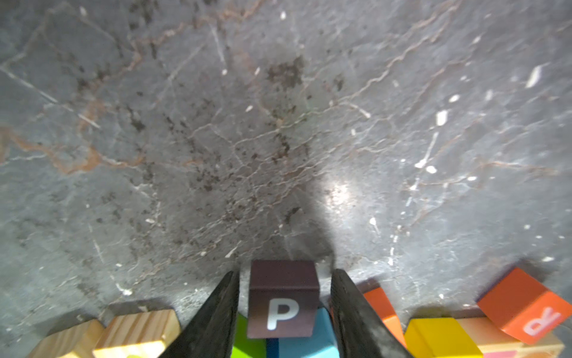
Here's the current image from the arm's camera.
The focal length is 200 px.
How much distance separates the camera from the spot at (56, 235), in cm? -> It's 8.0 cm away.
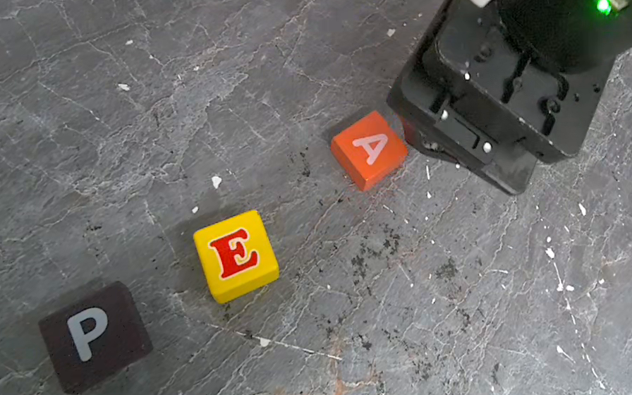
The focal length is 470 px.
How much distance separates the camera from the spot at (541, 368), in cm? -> It's 22.6 cm away.
